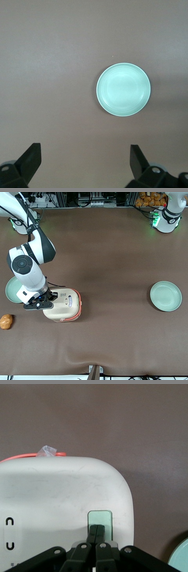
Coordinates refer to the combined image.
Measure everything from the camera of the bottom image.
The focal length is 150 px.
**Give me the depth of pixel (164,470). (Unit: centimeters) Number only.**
33.1

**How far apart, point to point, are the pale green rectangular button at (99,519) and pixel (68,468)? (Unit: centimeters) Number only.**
6.4

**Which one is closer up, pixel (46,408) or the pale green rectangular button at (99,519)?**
pale green rectangular button at (99,519)

